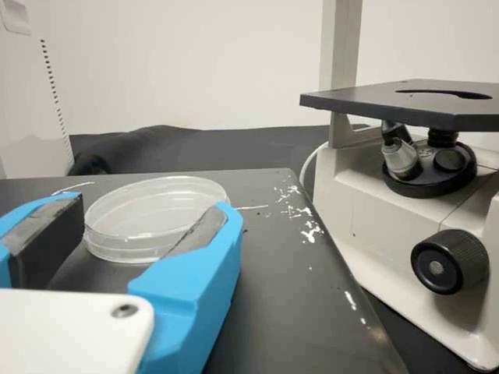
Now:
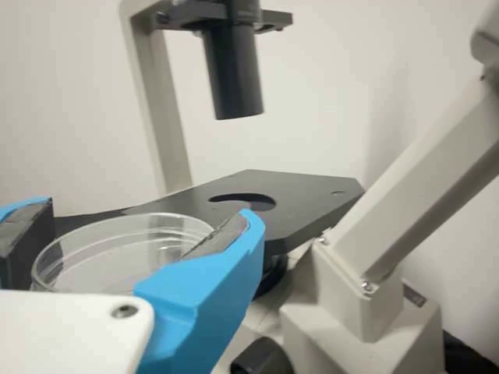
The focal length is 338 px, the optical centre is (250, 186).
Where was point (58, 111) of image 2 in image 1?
out of view
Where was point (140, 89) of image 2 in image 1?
out of view
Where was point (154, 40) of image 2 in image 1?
out of view
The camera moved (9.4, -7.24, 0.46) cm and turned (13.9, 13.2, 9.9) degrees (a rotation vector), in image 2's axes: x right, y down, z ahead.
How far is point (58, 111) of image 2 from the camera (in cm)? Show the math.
Match in image 1: out of view, so can't triangulate
Depth ≈ 103.8 cm
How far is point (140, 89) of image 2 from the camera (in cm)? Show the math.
Match in image 1: out of view, so can't triangulate
Depth ≈ 38.6 cm
